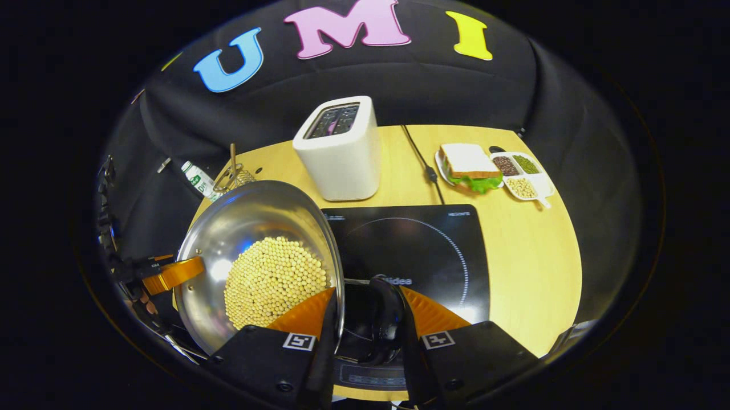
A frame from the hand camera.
Seen from the camera, the toaster at x=339, y=151 lies at a depth of 250 millimeters.
Seen from the camera, the sandwich plate at x=467, y=168 lies at a depth of 292 millimeters.
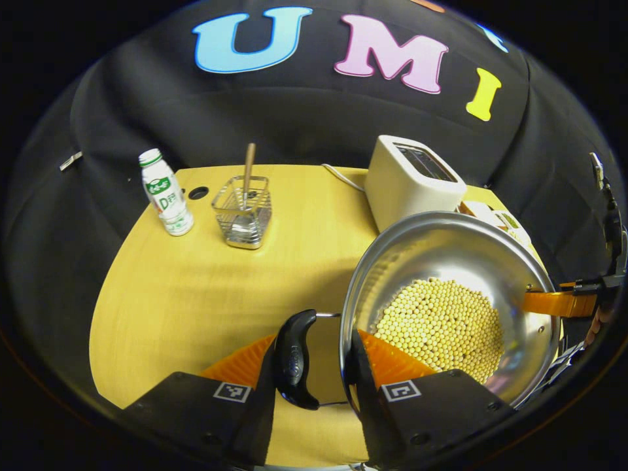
Seen from the camera, the pot at x=450, y=304 lies at a depth of 194 millimeters.
Seen from the camera, the surface at x=224, y=160 lies at a depth of 604 millimeters.
